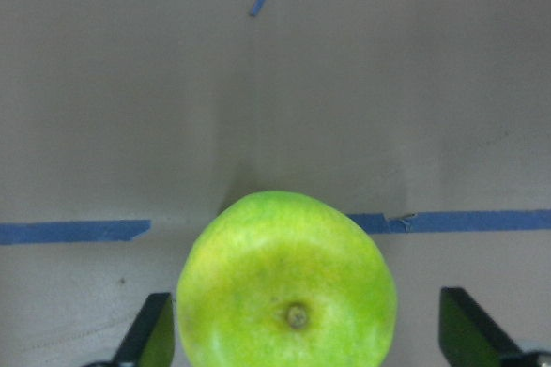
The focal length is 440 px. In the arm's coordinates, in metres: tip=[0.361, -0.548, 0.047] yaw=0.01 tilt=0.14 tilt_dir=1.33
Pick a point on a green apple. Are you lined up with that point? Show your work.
Green apple: pixel (287, 284)
Where the gripper would land: (302, 299)
Offset right in the picture ≈ -0.006 m
Offset up in the picture ≈ 0.006 m
Picture right, in the arm's axes = (cos(yaw), sin(yaw)) = (cos(0.01), sin(0.01)) = (1.000, 0.010)
Picture up, in the arm's axes = (-sin(yaw), cos(yaw)) = (-0.010, 1.000)
Move = offset right * picture right + offset up * picture up = -0.006 * (1.000, 0.010) + 0.006 * (-0.010, 1.000) = (-0.006, 0.006) m
New position = tip + move = (0.361, -0.548) + (-0.006, 0.006) = (0.355, -0.542) m
Length of the move = sqrt((-0.006)^2 + 0.006^2) = 0.008 m
Lined up (within 0.02 m)? 0.008 < 0.02, so yes
